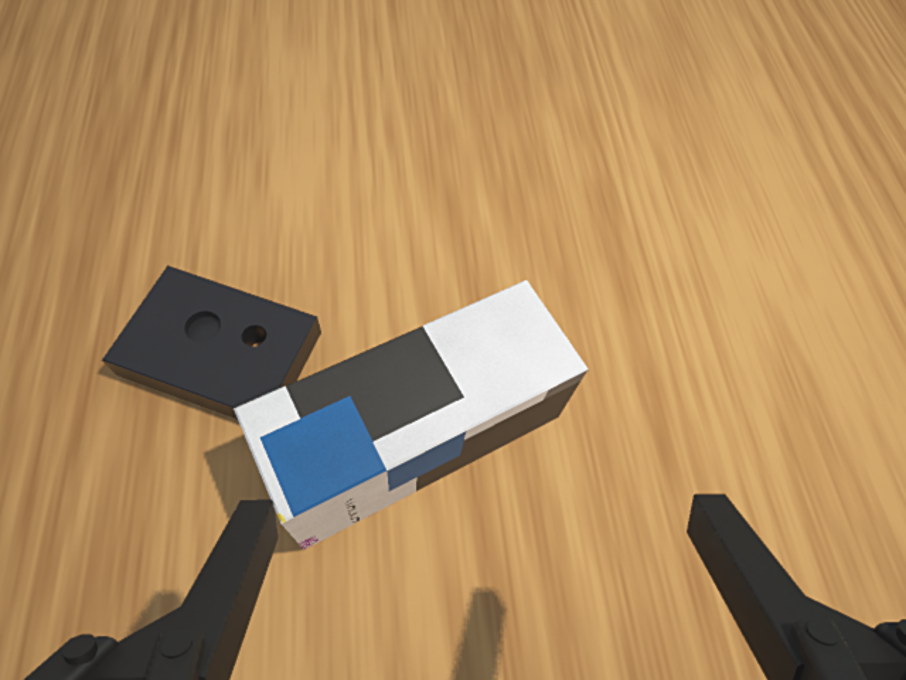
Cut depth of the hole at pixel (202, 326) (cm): 0.5 cm
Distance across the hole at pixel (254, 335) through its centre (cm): 1.0 cm
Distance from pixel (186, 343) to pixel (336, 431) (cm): 9.1 cm
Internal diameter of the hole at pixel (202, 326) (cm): 1.5 cm
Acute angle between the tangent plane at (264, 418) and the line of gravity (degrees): 90 deg
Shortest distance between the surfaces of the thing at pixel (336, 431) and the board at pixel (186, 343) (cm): 0.7 cm
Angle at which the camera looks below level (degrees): 62 deg
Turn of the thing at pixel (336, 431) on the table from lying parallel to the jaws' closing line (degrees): 28 deg
